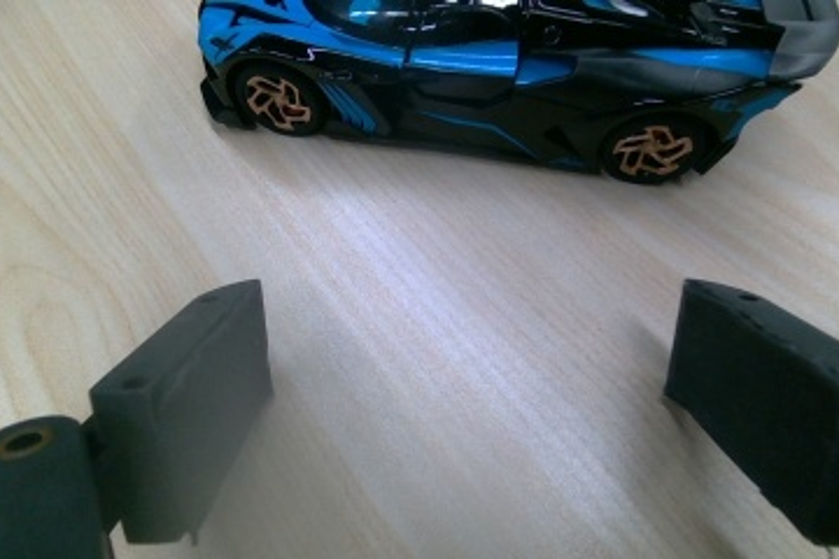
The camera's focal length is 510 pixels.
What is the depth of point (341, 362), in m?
0.10
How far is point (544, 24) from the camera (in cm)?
10.8
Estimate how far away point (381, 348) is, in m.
0.11
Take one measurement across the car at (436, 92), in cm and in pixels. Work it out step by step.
True size ≈ 13.5 cm
Edge pixels: (203, 92), (793, 92)
Apparent size = 793 - 203 = 590 px
